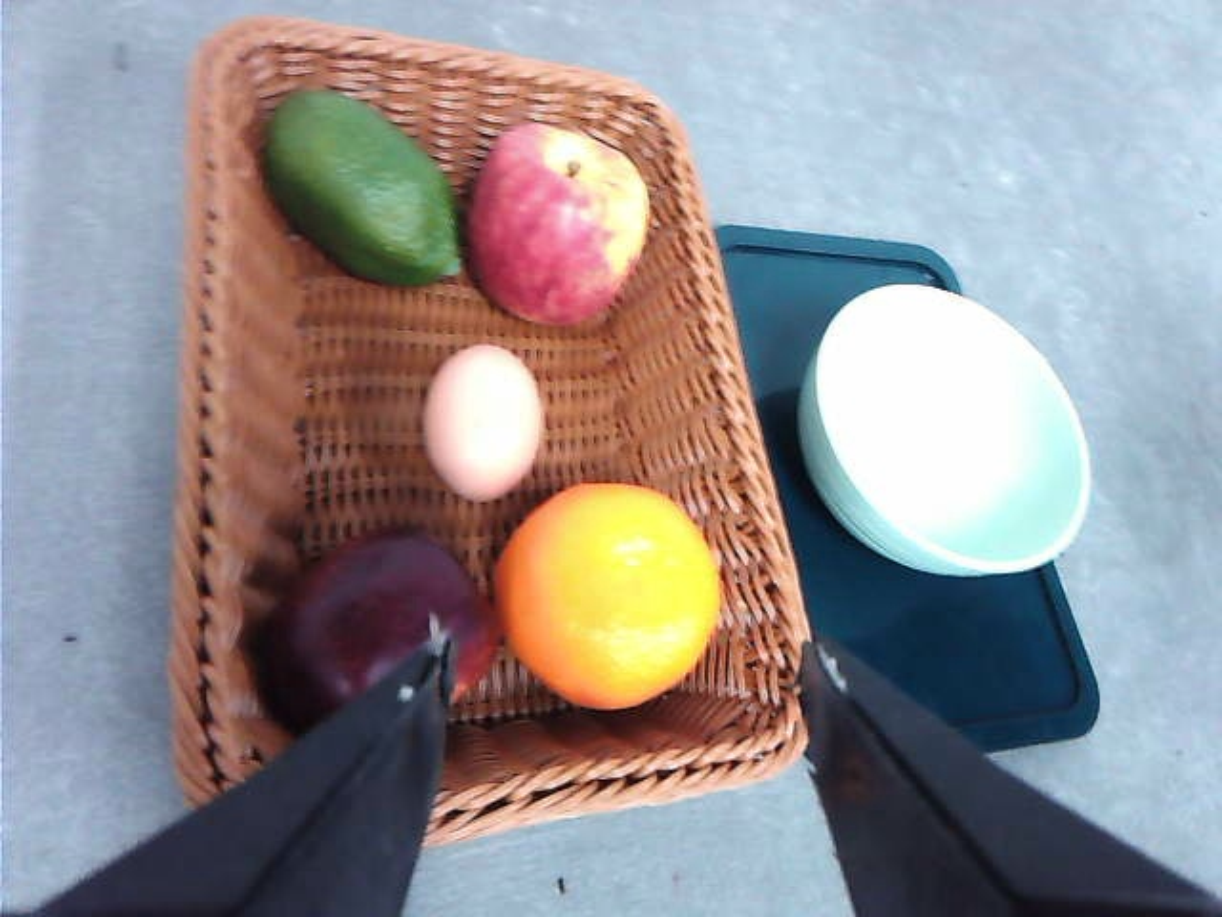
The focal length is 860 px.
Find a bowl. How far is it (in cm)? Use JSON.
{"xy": [946, 430], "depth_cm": 43.2}
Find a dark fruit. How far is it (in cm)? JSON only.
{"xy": [367, 619], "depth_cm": 24.9}
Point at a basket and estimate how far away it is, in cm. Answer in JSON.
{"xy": [239, 383], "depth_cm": 27.8}
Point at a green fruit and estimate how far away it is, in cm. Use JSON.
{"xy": [359, 188], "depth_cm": 31.9}
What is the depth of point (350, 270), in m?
0.346
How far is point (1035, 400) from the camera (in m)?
0.417
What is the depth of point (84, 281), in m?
0.332
